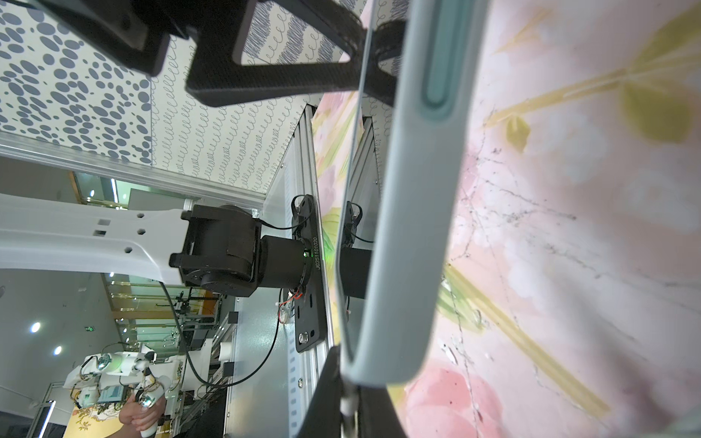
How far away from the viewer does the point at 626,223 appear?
99 mm

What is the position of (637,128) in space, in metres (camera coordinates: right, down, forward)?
(0.114, -0.033, 0.101)

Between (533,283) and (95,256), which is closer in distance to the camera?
(533,283)

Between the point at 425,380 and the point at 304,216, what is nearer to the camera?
the point at 425,380

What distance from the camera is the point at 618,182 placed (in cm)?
10.3

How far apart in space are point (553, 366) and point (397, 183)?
0.130m

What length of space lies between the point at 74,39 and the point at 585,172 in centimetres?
61.7

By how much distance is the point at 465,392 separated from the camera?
0.142 m

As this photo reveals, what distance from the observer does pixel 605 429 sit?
0.314 ft

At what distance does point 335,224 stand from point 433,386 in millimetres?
190

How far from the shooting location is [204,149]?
0.551 metres

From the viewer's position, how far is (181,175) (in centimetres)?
59.8

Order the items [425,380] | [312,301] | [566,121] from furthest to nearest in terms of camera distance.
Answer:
1. [312,301]
2. [425,380]
3. [566,121]

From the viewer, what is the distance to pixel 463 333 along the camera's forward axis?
0.486 feet

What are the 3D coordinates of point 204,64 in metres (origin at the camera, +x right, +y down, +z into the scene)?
(-0.056, -0.056, 0.096)

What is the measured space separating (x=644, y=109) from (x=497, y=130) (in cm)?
5.7

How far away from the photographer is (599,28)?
115mm

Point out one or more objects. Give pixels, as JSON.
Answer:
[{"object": "charging cable", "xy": [345, 404]}]
